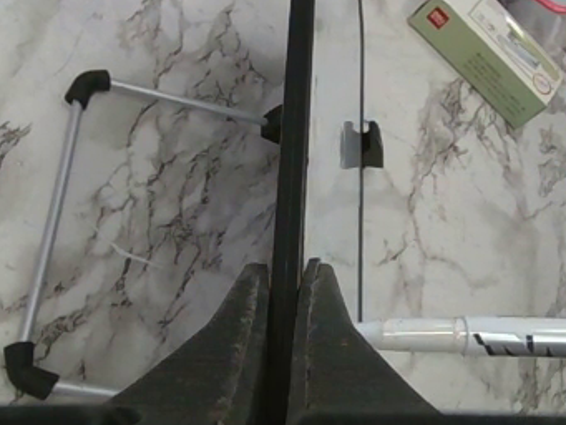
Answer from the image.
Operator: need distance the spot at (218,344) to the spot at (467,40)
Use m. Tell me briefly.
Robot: Somewhere around 0.435 m.
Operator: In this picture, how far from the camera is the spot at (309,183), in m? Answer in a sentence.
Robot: Its depth is about 0.146 m.
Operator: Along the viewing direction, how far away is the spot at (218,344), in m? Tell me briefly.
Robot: Close to 0.101 m.
